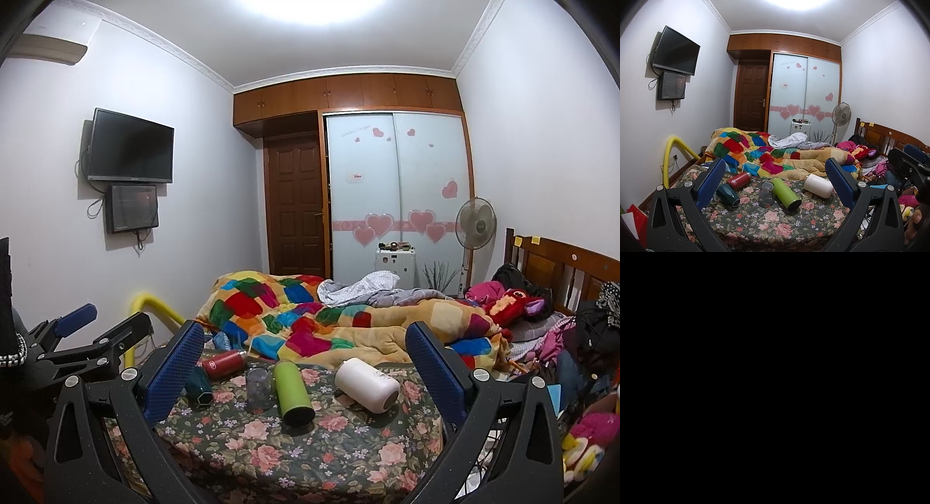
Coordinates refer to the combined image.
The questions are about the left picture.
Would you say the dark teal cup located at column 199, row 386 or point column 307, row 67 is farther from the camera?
point column 307, row 67
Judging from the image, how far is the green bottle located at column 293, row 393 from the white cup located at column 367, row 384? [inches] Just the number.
6
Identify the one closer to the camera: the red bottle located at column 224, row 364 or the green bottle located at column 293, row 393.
green bottle
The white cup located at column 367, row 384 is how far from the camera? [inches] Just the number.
17
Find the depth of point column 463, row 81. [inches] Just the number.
60
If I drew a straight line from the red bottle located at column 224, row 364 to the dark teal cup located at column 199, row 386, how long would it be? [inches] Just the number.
4
